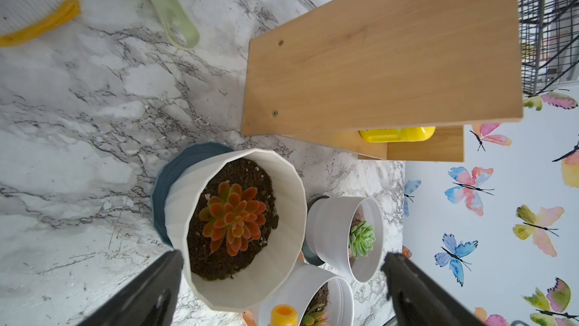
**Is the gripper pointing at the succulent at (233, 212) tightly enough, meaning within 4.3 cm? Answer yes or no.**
No

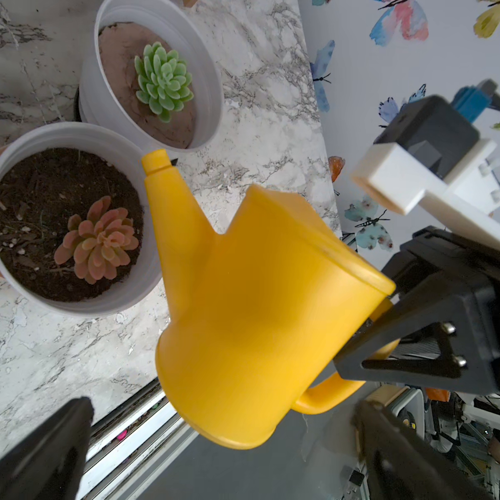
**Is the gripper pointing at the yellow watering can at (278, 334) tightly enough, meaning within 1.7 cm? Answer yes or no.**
No

